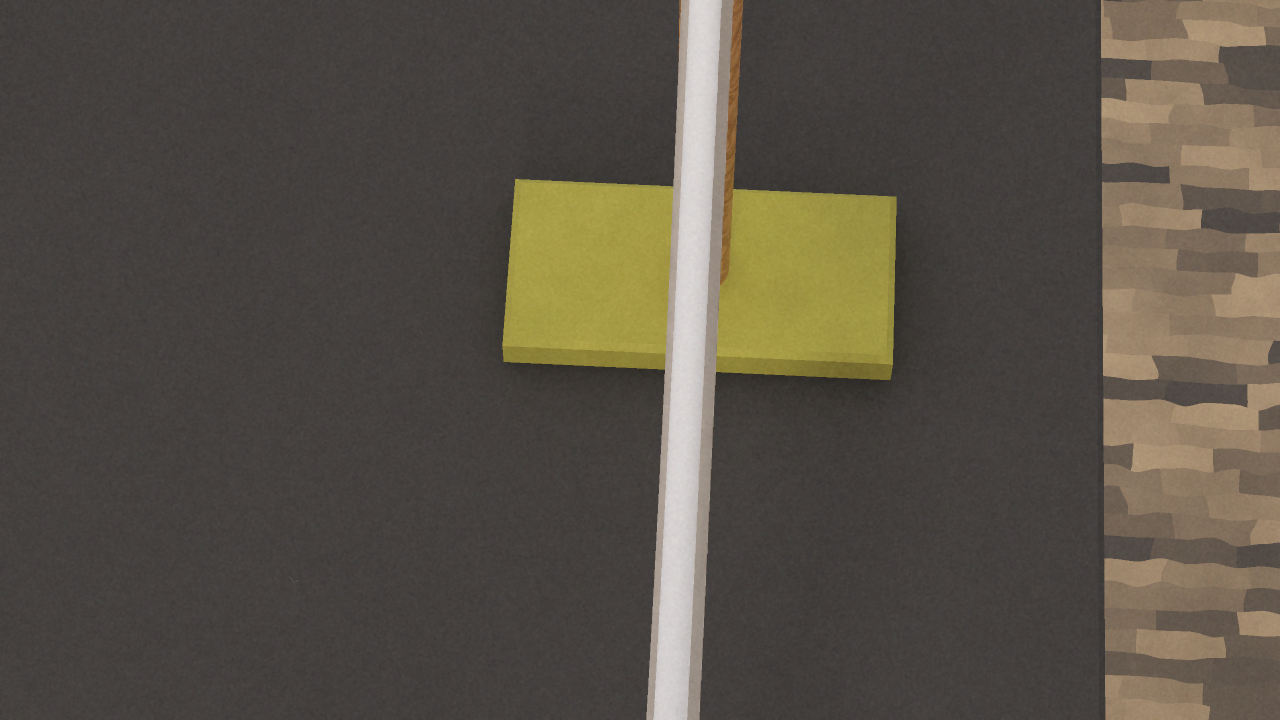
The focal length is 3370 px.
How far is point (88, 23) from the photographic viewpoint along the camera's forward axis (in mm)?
1049

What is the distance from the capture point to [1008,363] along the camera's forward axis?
3.279 ft

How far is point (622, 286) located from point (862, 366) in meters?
0.07

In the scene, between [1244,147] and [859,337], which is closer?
[859,337]

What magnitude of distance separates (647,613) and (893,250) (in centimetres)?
13.3

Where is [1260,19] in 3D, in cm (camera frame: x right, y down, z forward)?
(35.7, -19.6, 193.7)

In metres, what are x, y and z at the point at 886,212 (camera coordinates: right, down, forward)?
(0.073, -0.044, 1.004)

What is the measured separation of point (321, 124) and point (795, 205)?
14.9cm

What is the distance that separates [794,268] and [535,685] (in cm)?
14.7

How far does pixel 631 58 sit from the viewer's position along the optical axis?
3.425ft

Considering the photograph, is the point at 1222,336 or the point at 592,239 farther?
the point at 1222,336

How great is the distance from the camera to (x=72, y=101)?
103.7 centimetres

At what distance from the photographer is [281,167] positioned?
3.371 feet

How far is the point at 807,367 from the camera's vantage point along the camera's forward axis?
99.0cm

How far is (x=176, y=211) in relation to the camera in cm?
102.1

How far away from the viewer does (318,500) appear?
981 millimetres

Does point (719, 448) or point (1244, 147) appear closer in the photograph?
point (719, 448)

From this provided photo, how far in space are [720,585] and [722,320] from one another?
0.08 metres

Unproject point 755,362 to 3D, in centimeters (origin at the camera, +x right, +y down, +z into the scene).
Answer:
(3.4, 0.1, 98.9)

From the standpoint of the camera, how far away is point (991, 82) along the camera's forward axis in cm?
104.0

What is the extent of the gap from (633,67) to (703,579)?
1.138 ft
